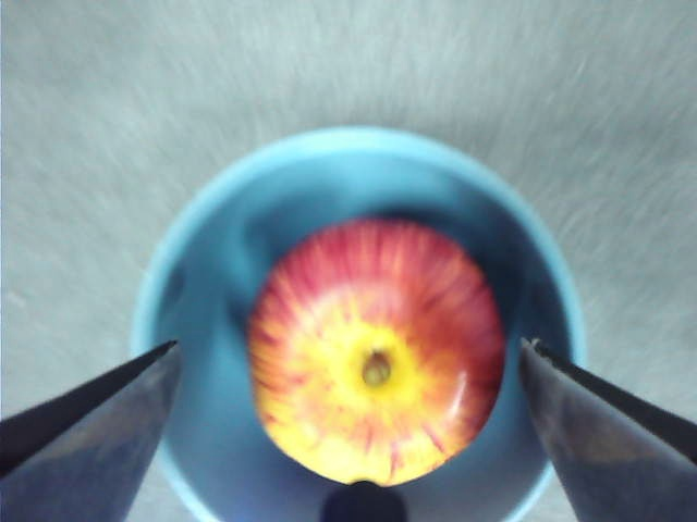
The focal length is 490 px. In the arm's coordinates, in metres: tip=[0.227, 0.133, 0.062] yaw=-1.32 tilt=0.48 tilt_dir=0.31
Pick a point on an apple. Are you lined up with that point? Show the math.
Apple: pixel (376, 350)
Spot straight below the gripper: (356, 354)
Offset right in the image ≈ 0.006 m
Offset up in the image ≈ 0.002 m
Image right, in the arm's axes = (cos(yaw), sin(yaw)) = (cos(-1.32), sin(-1.32)) = (0.248, -0.969)
Image up, in the arm's axes = (-sin(yaw), cos(yaw)) = (0.969, 0.248)
Move = offset right × image right + offset up × image up = 0.006 × (0.248, -0.969) + 0.002 × (0.969, 0.248) = (0.003, -0.005) m
Goal = tip + move = (0.227, 0.133) + (0.003, -0.005) = (0.230, 0.128) m
Distance to move = √(0.003² + (-0.005)²) = 0.006 m
Lined up (within 0.02 m)? 0.006 < 0.02, so yes
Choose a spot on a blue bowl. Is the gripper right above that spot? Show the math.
Blue bowl: pixel (207, 228)
Spot straight below the gripper: (356, 354)
Offset right in the image ≈ -0.044 m
Offset up in the image ≈ 0.035 m
Image right, in the arm's axes = (cos(yaw), sin(yaw)) = (cos(-1.32), sin(-1.32)) = (0.248, -0.969)
Image up, in the arm's axes = (-sin(yaw), cos(yaw)) = (0.969, 0.248)
Move = offset right × image right + offset up × image up = -0.044 × (0.248, -0.969) + 0.035 × (0.969, 0.248) = (0.023, 0.051) m
Goal = tip + move = (0.227, 0.133) + (0.023, 0.051) = (0.250, 0.184) m
Distance to move = √(0.023² + 0.051²) = 0.056 m
Lined up (within 0.02 m)? 0.056 ≥ 0.02, so no
